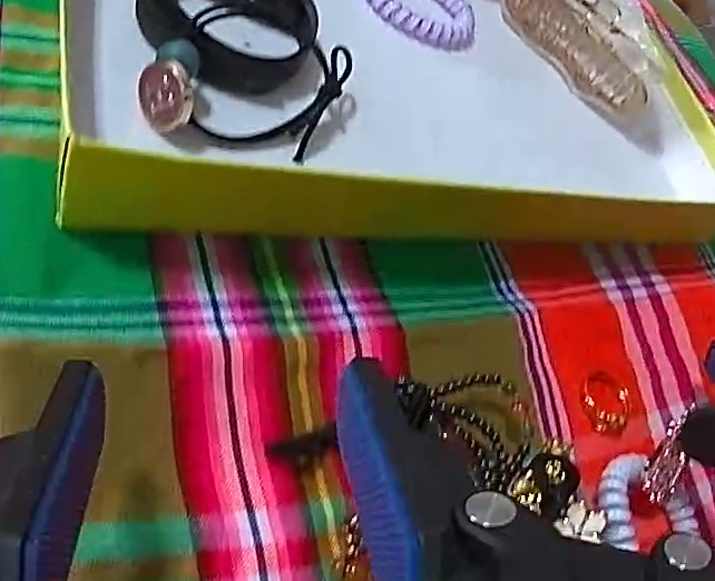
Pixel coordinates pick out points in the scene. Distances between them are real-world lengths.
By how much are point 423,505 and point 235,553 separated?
0.075m

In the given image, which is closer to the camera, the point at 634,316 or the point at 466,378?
the point at 466,378

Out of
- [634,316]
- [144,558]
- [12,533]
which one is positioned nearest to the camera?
[12,533]

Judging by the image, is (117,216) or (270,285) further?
(270,285)

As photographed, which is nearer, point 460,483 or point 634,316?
point 460,483

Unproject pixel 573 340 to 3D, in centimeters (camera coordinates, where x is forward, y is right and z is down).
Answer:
(22.0, 7.2, 1.7)

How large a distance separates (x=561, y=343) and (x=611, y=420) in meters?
0.030

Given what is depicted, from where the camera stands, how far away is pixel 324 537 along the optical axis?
0.157m

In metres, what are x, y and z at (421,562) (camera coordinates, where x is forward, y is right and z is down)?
(0.080, 0.009, 0.033)

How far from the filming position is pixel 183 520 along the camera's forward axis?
144mm

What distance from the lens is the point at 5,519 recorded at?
0.074 metres

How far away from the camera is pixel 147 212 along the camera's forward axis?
0.537ft

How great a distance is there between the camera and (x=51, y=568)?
76 millimetres

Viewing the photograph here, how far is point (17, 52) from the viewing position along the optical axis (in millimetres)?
182

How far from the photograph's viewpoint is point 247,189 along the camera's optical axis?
0.164m

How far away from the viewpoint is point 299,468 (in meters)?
0.163

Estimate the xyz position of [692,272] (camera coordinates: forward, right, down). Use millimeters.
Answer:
(279, 149, -4)

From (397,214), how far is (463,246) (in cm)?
4.0

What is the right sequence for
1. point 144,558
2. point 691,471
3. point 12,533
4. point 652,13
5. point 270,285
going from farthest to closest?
point 652,13
point 691,471
point 270,285
point 144,558
point 12,533

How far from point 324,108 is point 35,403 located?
124 millimetres

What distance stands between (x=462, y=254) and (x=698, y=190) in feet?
0.495

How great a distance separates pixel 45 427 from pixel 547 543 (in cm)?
7.2

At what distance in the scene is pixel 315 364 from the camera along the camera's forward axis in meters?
0.175
